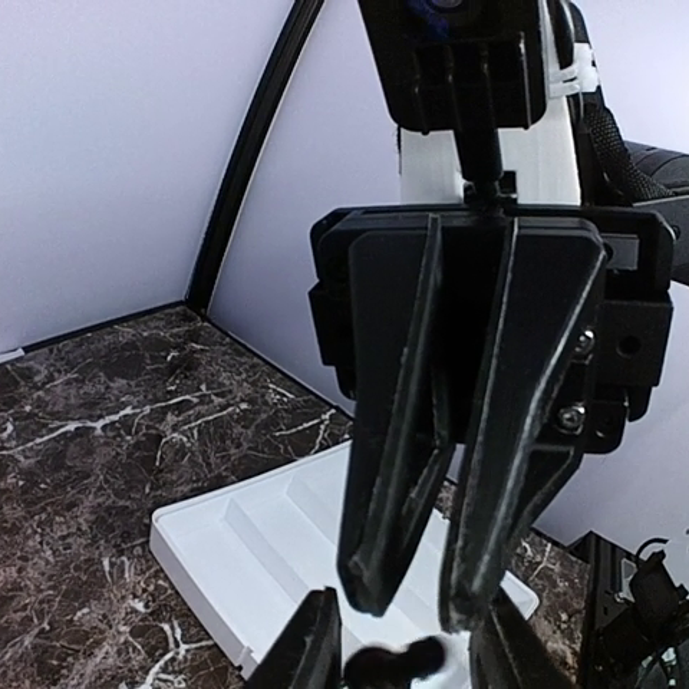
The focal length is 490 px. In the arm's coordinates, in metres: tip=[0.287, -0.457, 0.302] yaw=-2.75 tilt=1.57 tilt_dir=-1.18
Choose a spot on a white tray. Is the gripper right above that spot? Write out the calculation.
White tray: at (244, 549)
Spot straight below the gripper: (405, 607)
Error right in the image ≈ -0.031 m
Error up in the image ≈ 0.224 m
Image right, in the arm's axes = (cos(yaw), sin(yaw)) = (cos(-2.75), sin(-2.75)) = (-0.924, -0.382)
Image up, in the arm's axes = (-sin(yaw), cos(yaw)) = (0.382, -0.924)
Move = error right × image right + error up × image up = -0.031 × (-0.924, -0.382) + 0.224 × (0.382, -0.924) = (0.114, -0.195) m
Goal = tip + move = (0.287, -0.457) + (0.114, -0.195) = (0.401, -0.652) m
Length of the move = √(0.114² + (-0.195)²) = 0.226 m
Lined up (within 0.02 m)? 0.226 ≥ 0.02, so no
